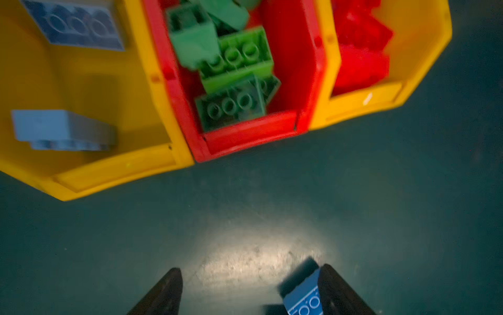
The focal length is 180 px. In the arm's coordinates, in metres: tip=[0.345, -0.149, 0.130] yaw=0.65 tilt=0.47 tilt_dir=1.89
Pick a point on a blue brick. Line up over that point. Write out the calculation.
Blue brick: at (53, 129)
Spot straight below the gripper: (231, 208)
Offset right in the picture: about -0.127 m
Offset up in the picture: about 0.075 m
Picture right, in the arm's axes = (cos(yaw), sin(yaw)) = (cos(0.65), sin(0.65)) = (0.796, 0.605)
Picture up, in the arm's axes = (-sin(yaw), cos(yaw)) = (-0.605, 0.796)
Move = offset right * picture right + offset up * picture up = -0.127 * (0.796, 0.605) + 0.075 * (-0.605, 0.796) = (-0.146, -0.017) m
Goal = tip + move = (0.345, -0.149) + (-0.146, -0.017) = (0.199, -0.166) m
Distance to move = sqrt((-0.146)^2 + (-0.017)^2) = 0.147 m
Already lined up (within 0.02 m)? 0.147 >= 0.02, so no
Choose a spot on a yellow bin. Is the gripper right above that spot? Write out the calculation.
Yellow bin: at (107, 85)
Spot straight below the gripper: (231, 208)
Offset right in the picture: about -0.128 m
Offset up in the picture: about 0.127 m
Picture right, in the arm's axes = (cos(yaw), sin(yaw)) = (cos(0.65), sin(0.65)) = (0.796, 0.605)
Picture up, in the arm's axes = (-sin(yaw), cos(yaw)) = (-0.605, 0.796)
Move = offset right * picture right + offset up * picture up = -0.128 * (0.796, 0.605) + 0.127 * (-0.605, 0.796) = (-0.179, 0.024) m
Goal = tip + move = (0.345, -0.149) + (-0.179, 0.024) = (0.166, -0.125) m
Distance to move = sqrt((-0.179)^2 + 0.024^2) = 0.181 m
Lined up (within 0.02 m)? 0.181 >= 0.02, so no
